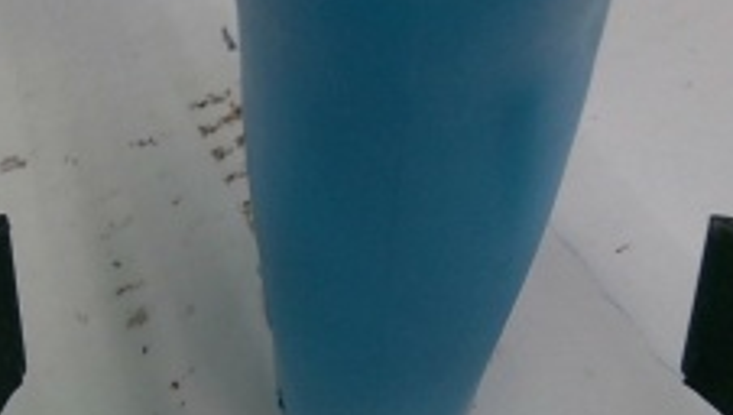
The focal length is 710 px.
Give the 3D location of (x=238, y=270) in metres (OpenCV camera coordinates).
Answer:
(-0.036, 0.018, 0.197)

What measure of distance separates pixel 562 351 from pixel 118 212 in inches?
5.15

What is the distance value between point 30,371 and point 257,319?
0.202 feet

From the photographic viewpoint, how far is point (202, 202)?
210mm

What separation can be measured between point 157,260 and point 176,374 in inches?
1.40

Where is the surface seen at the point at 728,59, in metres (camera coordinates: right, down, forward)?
(0.119, -0.049, 0.248)

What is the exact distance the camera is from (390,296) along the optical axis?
11.0 centimetres

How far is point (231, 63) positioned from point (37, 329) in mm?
112

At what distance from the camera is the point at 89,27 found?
0.255 meters

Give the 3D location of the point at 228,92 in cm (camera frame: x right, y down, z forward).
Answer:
(-4.7, -3.9, 23.7)

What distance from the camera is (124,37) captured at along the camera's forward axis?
0.252 meters

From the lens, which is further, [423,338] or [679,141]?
[679,141]

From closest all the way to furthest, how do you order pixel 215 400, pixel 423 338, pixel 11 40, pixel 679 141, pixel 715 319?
pixel 715 319 < pixel 423 338 < pixel 215 400 < pixel 679 141 < pixel 11 40

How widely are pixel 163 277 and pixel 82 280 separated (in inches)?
0.93

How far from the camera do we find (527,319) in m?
0.191

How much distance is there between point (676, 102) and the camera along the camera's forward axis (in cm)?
23.6

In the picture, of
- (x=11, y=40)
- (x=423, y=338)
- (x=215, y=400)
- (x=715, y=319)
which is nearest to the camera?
(x=715, y=319)

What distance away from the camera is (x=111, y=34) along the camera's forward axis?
9.97 inches

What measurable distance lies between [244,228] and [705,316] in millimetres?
134

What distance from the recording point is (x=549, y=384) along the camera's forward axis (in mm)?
181

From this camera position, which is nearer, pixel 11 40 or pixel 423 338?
pixel 423 338

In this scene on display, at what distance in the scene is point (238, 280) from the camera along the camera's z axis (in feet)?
0.639
